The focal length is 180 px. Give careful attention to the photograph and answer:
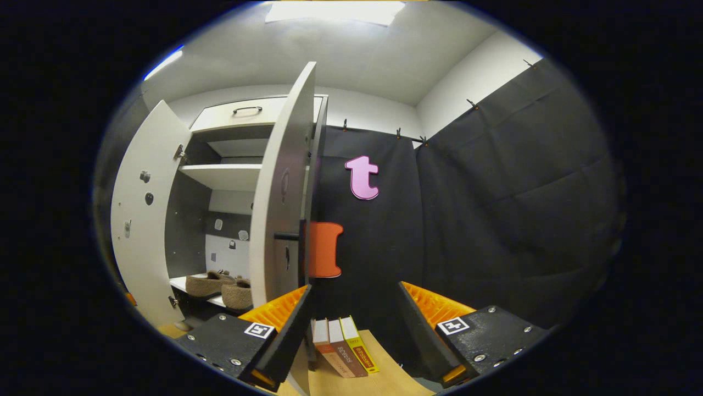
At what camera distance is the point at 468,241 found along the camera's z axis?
63.8cm

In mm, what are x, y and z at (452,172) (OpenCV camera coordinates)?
(528, -177, 799)

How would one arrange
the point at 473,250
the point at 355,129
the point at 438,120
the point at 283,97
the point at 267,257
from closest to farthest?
the point at 267,257
the point at 283,97
the point at 473,250
the point at 355,129
the point at 438,120

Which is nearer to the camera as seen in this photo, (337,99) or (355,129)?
(355,129)

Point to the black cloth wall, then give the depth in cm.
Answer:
(495, 220), 53.5 cm

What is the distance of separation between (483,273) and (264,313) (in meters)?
0.790

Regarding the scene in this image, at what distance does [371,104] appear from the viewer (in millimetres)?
1747

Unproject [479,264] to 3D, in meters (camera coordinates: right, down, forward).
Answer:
(0.539, 0.298, 0.556)

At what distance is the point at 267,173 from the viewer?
162 mm

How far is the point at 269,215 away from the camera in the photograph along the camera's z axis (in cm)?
16.2

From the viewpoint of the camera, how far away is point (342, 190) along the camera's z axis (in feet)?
2.885

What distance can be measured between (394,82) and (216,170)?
219.1cm

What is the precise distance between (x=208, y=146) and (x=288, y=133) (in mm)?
651

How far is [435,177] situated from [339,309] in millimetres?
936

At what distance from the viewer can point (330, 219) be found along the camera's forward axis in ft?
2.704

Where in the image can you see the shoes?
[206, 284]

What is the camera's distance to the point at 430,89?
1.635 metres

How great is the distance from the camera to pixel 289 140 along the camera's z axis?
8.32 inches
